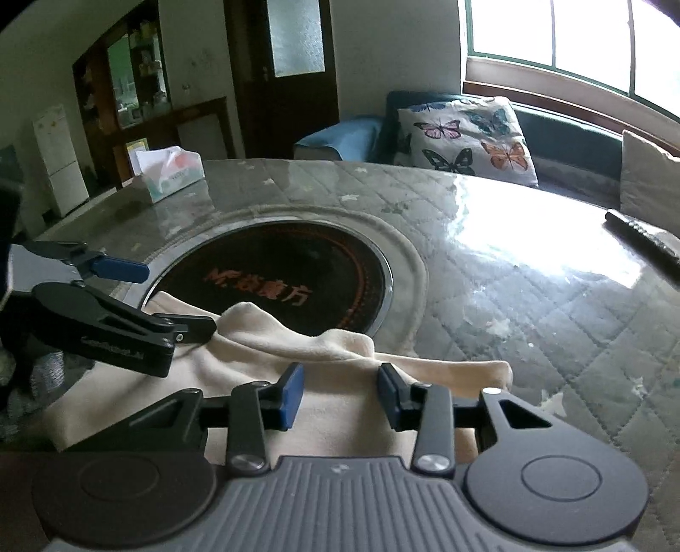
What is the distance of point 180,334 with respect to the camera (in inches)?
6.95

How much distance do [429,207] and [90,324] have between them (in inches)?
13.97

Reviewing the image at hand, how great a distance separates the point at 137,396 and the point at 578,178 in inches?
73.34

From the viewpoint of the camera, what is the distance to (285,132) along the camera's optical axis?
2.169 m

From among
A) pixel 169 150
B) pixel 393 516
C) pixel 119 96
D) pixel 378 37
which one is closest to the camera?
pixel 393 516

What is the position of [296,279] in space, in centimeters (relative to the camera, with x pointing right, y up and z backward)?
(-3.8, 1.3, -27.6)

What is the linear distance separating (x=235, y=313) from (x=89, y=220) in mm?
533

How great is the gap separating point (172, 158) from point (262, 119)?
2107mm

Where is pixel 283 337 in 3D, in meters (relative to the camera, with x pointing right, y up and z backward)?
(-0.033, -0.025, -0.184)

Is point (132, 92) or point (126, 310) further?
point (132, 92)

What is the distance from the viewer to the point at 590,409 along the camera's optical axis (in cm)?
14.6

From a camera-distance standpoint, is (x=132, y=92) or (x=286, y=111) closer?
(x=286, y=111)

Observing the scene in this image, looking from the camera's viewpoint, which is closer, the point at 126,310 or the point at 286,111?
the point at 126,310

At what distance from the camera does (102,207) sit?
20.56 inches

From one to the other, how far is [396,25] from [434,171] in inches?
61.91

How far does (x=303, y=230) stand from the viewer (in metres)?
0.342

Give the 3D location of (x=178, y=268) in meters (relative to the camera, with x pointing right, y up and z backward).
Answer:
(-0.173, 0.028, -0.309)

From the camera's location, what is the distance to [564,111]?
1391mm

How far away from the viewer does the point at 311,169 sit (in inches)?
19.80

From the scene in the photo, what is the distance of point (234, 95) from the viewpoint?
193.6 cm

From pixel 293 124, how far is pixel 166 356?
2369 millimetres

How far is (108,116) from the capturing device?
2.824 metres

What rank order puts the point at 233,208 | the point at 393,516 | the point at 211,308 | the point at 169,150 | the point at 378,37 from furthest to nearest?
the point at 378,37 → the point at 169,150 → the point at 233,208 → the point at 211,308 → the point at 393,516
